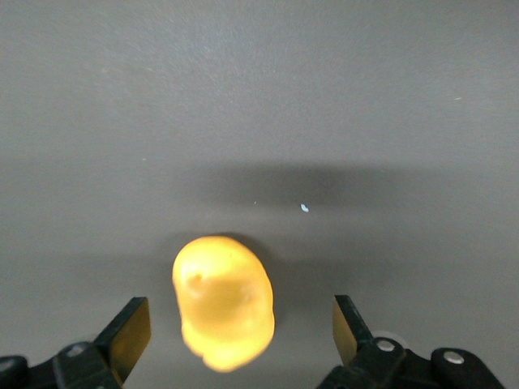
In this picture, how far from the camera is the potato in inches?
8.0 inches
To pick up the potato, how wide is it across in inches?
2.6 inches
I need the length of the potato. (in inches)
3.7 inches
